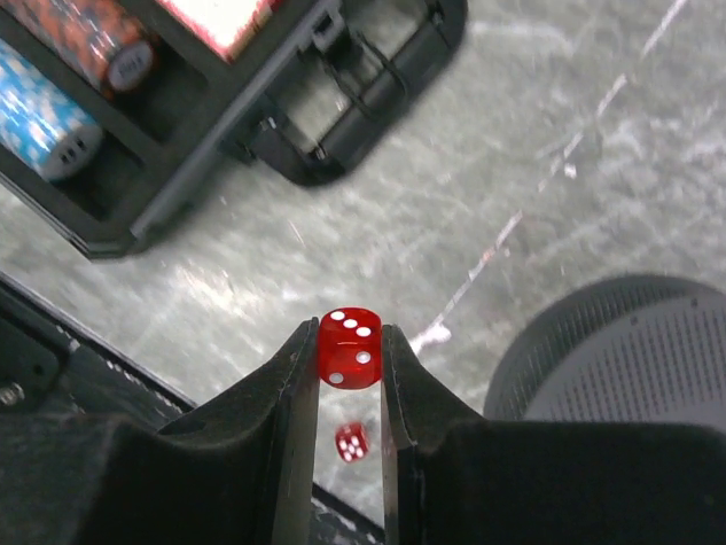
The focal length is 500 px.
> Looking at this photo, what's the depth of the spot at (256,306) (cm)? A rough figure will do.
Maybe 31 centimeters.
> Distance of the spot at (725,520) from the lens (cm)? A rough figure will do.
The spot at (725,520) sits about 3 centimeters away.
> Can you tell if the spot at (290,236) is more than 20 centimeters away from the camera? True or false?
true
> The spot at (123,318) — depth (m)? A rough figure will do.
0.31 meters from the camera.
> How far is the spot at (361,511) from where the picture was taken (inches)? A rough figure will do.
Roughly 13 inches.
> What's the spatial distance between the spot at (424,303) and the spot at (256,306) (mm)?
About 105 millimeters, straight-line.
